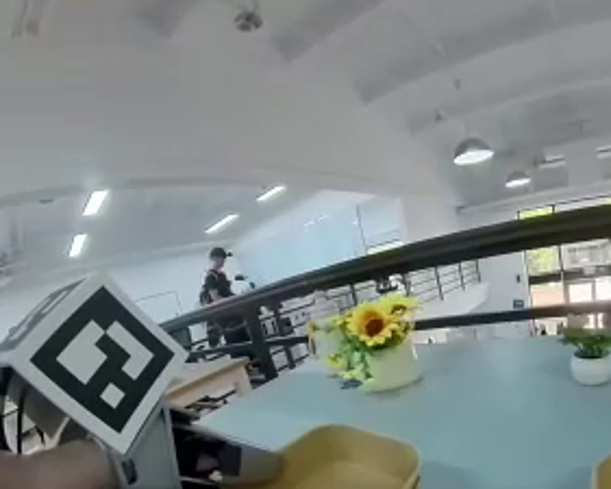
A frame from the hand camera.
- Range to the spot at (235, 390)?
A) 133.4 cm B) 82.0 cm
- A)
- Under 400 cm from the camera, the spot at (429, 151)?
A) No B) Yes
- A)
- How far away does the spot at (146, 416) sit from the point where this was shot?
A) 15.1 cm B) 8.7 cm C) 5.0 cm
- A)
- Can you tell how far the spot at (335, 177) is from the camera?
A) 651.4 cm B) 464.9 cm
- B)
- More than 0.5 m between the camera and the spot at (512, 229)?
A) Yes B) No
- A)
